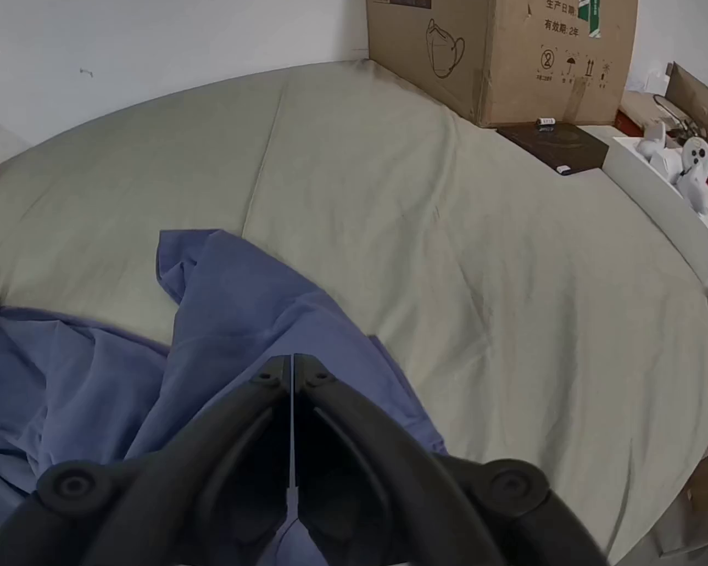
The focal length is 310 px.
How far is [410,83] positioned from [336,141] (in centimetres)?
38.2

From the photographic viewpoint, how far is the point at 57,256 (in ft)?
0.933

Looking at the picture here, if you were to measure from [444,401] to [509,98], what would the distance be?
533 millimetres

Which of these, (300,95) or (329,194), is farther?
(300,95)

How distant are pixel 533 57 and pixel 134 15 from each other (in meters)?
1.015

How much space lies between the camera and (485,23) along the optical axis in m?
0.370

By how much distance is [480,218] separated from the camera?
0.336 m

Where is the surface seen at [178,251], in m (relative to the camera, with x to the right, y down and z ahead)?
(-0.177, -0.028, 0.280)

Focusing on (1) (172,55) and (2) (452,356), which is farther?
(1) (172,55)

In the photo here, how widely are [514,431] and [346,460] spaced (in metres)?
0.188

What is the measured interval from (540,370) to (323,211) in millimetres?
266

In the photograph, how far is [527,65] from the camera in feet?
1.381

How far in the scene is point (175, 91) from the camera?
2.367 ft

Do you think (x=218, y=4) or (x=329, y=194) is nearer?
(x=329, y=194)

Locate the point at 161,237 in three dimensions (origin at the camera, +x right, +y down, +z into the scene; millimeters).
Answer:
(-213, -46, 299)

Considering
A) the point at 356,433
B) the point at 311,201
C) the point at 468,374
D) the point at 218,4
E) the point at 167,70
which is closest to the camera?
the point at 356,433

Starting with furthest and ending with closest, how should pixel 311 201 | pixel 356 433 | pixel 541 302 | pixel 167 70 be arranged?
pixel 167 70 > pixel 311 201 > pixel 541 302 > pixel 356 433

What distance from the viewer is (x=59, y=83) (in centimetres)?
51.5

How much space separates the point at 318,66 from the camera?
786mm

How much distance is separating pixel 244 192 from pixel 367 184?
0.157m

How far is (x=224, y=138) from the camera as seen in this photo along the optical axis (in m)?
0.466

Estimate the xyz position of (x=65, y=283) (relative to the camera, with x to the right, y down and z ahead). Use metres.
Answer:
(-0.336, 0.016, 0.260)

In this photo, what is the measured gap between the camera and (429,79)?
59.6 centimetres
